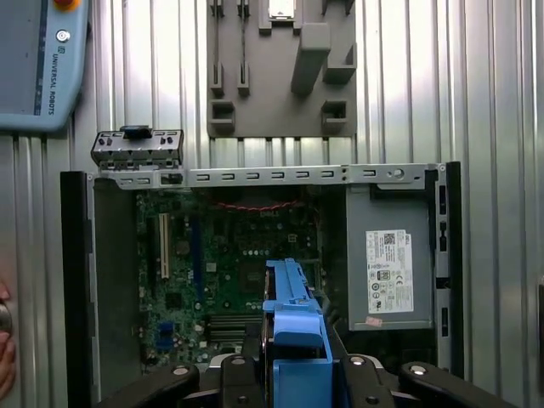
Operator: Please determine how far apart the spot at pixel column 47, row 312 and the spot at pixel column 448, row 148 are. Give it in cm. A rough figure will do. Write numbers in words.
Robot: Sixty-two centimetres
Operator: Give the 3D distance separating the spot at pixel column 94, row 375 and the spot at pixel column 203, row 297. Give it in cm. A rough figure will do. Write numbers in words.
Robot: Seventeen centimetres
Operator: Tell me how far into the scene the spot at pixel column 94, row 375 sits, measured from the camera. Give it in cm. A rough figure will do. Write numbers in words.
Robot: Thirty centimetres
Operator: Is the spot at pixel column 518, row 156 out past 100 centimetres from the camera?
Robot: No
